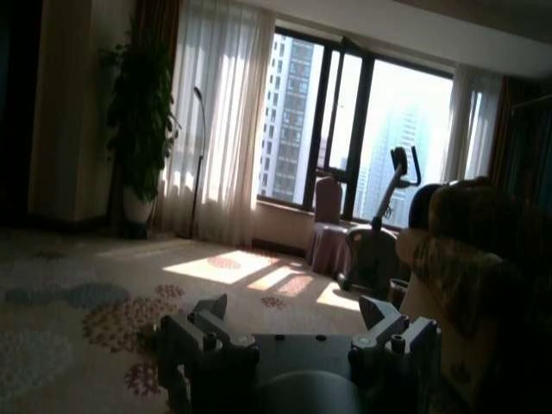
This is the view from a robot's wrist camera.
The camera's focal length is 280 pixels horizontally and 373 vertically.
<question>What distance separates point [82, 19] from the camera?
(a) 5.66 meters
(b) 2.68 meters</question>
<answer>b</answer>
<question>Could you check which is nearer to the camera, point [467, 348] or point [404, 291]?
(a) point [467, 348]
(b) point [404, 291]</question>
<answer>a</answer>
<question>Which has the larger depth value, point [401, 76] or point [287, 323]?
(a) point [287, 323]
(b) point [401, 76]</question>
<answer>b</answer>
